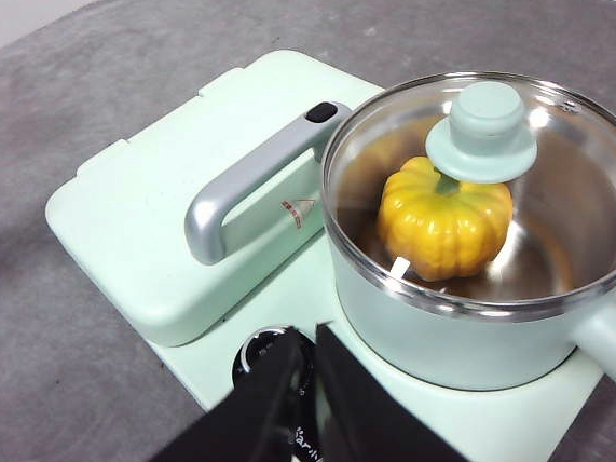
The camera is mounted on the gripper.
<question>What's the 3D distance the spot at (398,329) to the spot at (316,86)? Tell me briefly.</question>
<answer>They're about 23.5 centimeters apart.</answer>
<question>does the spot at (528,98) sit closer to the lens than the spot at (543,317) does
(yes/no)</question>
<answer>No.</answer>
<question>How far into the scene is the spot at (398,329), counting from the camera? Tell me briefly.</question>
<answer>Roughly 24.2 centimeters.</answer>
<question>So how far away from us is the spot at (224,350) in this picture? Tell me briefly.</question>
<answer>30.0 centimeters from the camera.</answer>
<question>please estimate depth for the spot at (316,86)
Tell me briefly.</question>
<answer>40.2 centimeters or so.</answer>
